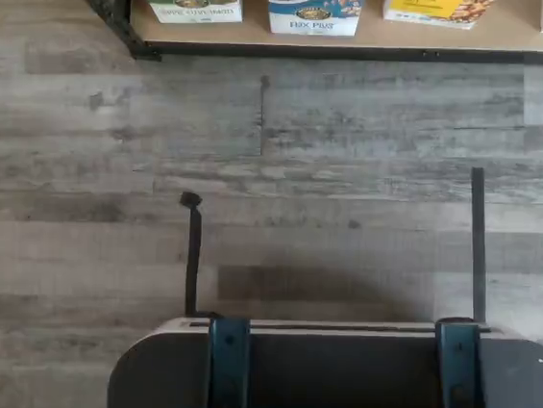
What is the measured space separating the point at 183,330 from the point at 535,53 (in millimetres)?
662

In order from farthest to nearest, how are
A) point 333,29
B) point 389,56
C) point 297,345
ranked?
1. point 389,56
2. point 333,29
3. point 297,345

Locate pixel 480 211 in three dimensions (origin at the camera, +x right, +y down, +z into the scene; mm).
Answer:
(334, 12, 934)

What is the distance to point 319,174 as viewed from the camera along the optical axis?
0.951 m

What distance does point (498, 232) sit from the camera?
3.058 feet

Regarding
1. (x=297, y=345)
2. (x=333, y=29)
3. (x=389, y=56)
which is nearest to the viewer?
(x=297, y=345)

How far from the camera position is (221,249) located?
0.957 metres

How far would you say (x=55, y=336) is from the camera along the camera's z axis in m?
0.968

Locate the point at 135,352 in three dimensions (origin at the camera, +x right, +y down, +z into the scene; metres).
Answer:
(-0.149, 0.162, 0.633)

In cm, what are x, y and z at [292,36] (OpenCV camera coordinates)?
(3.2, -25.3, 88.1)

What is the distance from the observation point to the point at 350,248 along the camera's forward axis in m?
0.944

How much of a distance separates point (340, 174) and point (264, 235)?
0.524 feet

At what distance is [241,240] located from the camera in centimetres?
95.5

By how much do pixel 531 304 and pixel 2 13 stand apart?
0.998 m

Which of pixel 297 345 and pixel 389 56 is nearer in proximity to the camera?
pixel 297 345

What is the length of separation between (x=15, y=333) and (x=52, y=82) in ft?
1.395

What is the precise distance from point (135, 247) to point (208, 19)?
1.259ft

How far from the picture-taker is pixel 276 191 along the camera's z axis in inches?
37.56

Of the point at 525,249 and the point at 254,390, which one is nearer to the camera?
the point at 254,390

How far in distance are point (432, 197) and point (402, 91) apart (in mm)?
179

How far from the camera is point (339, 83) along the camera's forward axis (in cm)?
95.6

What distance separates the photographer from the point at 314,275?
94.6 cm

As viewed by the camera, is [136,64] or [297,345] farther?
[136,64]
